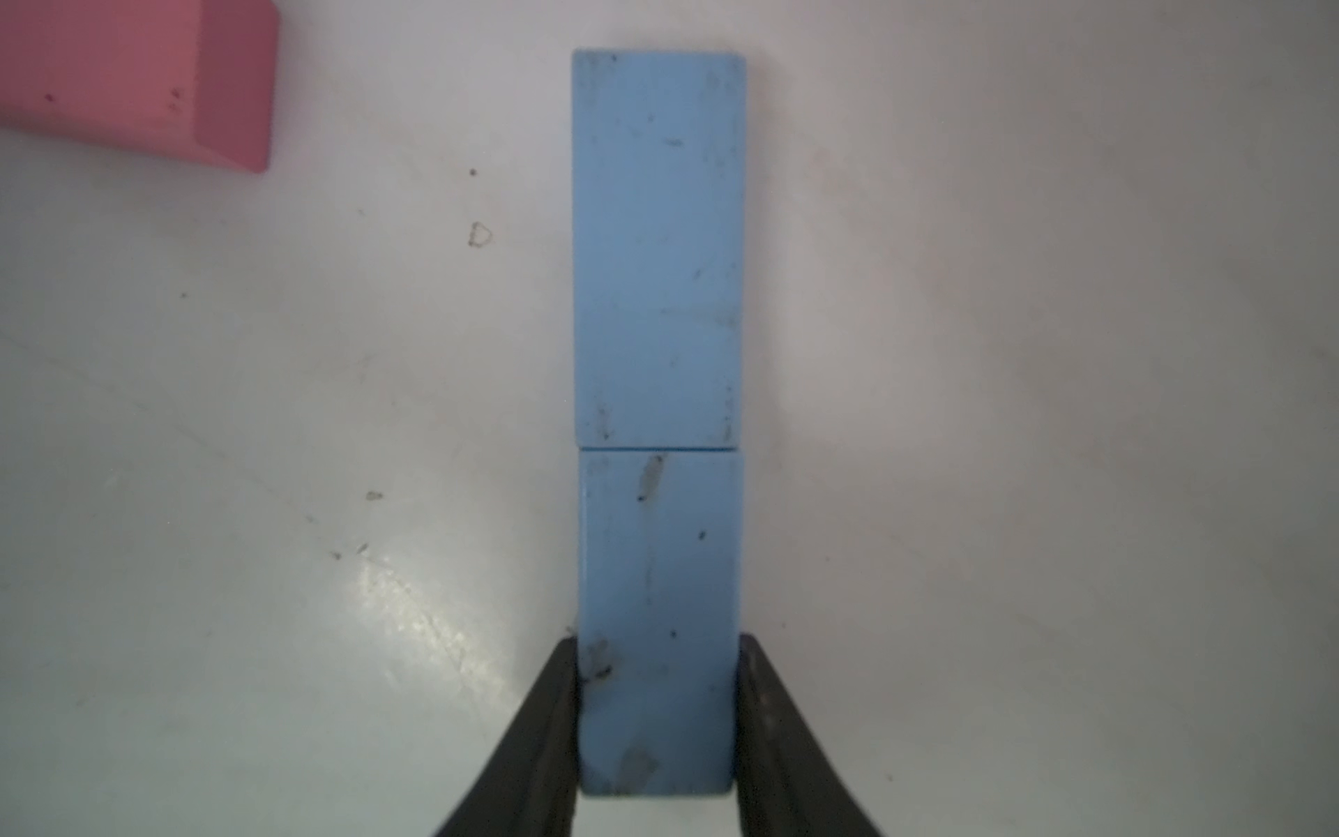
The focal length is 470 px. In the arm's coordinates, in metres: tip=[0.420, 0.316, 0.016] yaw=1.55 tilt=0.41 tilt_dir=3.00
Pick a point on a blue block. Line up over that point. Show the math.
Blue block: pixel (660, 622)
Where the gripper would land: (656, 669)
Error right in the picture ≈ 0.000 m
Error up in the picture ≈ 0.015 m
Picture right, in the arm's axes = (cos(yaw), sin(yaw)) = (cos(1.55), sin(1.55)) = (0.021, 1.000)
Picture up, in the arm's axes = (-sin(yaw), cos(yaw)) = (-1.000, 0.021)
Move = error right · picture right + error up · picture up = 0.000 · (0.021, 1.000) + 0.015 · (-1.000, 0.021) = (-0.015, 0.000) m
New position = tip + move = (0.420, 0.316) + (-0.015, 0.000) = (0.405, 0.316) m
Distance to move = √((-0.015)² + 0.000²) = 0.015 m
Lined up to begin with (within 0.02 m)? 0.015 < 0.02, so yes
